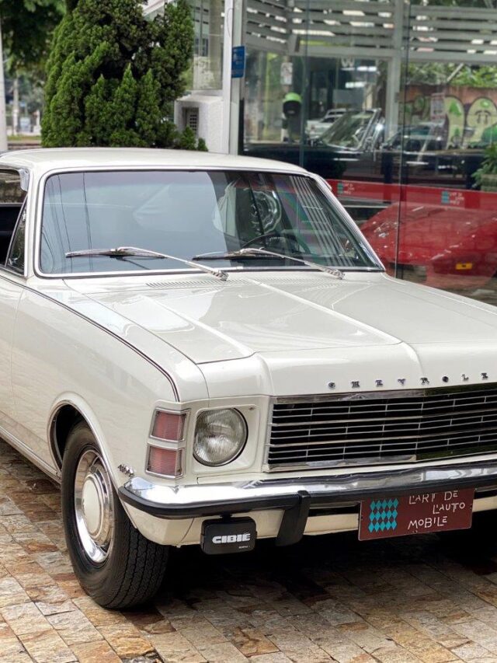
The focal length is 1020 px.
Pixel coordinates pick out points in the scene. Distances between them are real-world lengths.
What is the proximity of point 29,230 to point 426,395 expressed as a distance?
84.9 inches

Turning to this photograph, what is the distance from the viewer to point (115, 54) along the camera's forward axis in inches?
439

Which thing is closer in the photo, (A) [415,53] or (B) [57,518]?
(B) [57,518]

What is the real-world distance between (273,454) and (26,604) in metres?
1.23

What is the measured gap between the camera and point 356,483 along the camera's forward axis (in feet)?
12.2

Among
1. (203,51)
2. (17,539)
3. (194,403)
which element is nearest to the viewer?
(194,403)

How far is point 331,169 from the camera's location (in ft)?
38.8

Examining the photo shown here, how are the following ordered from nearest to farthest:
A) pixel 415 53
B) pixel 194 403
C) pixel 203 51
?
1. pixel 194 403
2. pixel 415 53
3. pixel 203 51

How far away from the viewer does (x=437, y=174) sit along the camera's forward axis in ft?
34.7

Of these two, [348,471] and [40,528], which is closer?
[348,471]

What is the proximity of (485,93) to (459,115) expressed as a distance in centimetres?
33

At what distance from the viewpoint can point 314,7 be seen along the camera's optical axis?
12.0 m

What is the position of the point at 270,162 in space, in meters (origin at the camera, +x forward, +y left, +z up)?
(5.75, -0.12, 0.95)

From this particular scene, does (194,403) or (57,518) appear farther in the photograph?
(57,518)

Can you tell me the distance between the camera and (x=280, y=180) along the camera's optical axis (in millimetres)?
5590

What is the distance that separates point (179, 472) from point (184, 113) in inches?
414

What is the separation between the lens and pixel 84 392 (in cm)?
401

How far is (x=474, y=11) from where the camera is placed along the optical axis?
10414 mm

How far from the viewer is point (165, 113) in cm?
1155

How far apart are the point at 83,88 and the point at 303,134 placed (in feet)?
8.57

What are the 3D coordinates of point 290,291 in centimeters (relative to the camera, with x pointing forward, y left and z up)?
(471, -19, 18)

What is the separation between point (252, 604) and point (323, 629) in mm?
354

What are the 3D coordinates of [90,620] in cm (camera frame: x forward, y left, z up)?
(395, 61, -111)
